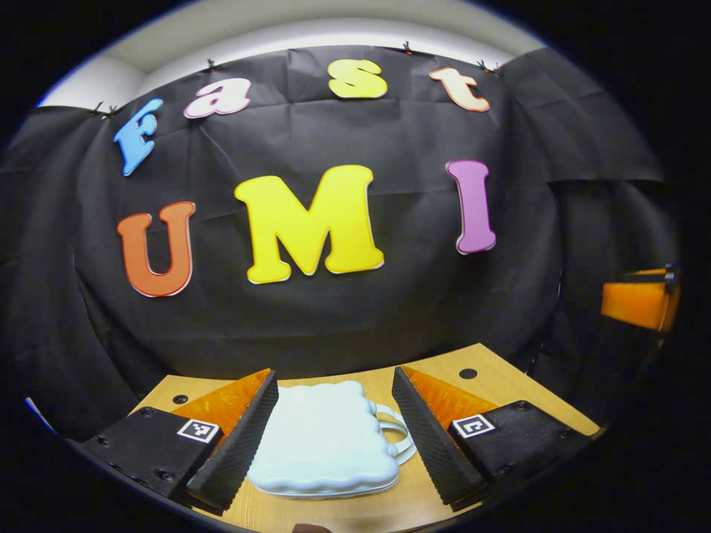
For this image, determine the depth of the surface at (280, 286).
approx. 21.8 in
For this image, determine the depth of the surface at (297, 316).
approx. 22.5 in
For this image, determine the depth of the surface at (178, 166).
approx. 18.8 in
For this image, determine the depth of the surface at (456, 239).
approx. 23.6 in
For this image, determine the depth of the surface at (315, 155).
approx. 20.8 in
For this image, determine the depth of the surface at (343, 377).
approx. 23.9 in
